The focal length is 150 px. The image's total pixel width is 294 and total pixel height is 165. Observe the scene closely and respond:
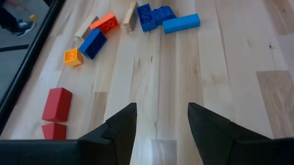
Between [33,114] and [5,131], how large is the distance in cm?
6.7

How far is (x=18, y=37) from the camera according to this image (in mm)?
2144

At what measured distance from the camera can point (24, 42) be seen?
2.055 meters

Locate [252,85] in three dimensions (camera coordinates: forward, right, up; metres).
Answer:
(0.241, 0.171, -0.005)

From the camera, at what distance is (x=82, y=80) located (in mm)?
327

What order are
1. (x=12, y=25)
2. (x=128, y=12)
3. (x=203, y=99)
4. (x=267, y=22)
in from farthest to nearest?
(x=12, y=25)
(x=128, y=12)
(x=267, y=22)
(x=203, y=99)

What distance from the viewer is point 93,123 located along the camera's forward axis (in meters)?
0.274

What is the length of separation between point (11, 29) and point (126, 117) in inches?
122.99

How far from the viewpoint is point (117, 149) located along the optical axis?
6.3cm

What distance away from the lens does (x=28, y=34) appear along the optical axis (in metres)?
2.115

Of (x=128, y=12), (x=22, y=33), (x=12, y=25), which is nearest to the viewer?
(x=128, y=12)

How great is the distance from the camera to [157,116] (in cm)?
25.4

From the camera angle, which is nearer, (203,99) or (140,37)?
(203,99)

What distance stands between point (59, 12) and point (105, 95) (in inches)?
14.17

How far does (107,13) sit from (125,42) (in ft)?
0.427

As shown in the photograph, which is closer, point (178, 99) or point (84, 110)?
point (178, 99)

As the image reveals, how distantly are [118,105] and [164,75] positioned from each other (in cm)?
10.3

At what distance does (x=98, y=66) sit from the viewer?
33.4 cm

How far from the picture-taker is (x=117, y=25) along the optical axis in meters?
0.375

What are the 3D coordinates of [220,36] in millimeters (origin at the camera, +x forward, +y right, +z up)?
(297, 146, 92)

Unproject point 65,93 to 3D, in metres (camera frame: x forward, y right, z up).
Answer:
(0.298, -0.162, -0.021)

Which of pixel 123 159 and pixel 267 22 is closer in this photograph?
pixel 123 159

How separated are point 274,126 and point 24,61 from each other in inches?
20.71
